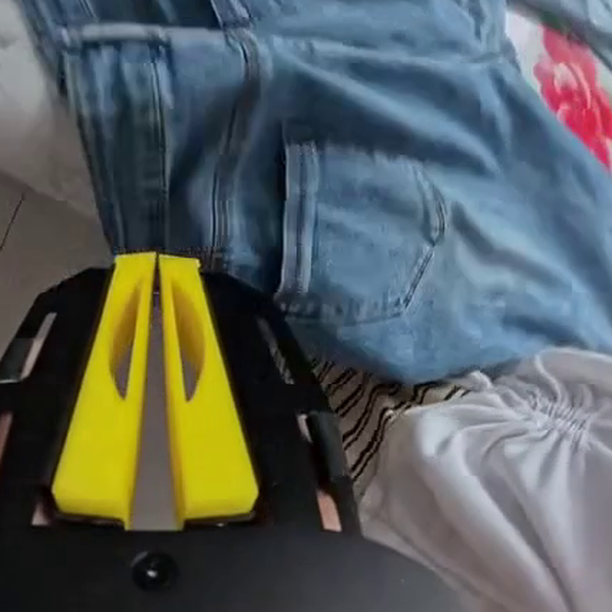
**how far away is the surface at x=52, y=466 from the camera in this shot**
about 0.058 m

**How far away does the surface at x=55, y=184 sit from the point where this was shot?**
about 0.238 m

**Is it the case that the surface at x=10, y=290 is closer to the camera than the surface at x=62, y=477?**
nope

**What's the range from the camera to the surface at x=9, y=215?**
about 0.819 m

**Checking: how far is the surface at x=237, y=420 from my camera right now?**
about 0.078 m

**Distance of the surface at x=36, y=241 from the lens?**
about 0.862 m

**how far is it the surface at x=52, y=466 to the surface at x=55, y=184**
about 0.253 m

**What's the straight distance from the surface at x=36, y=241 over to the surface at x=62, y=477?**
about 1.047 m

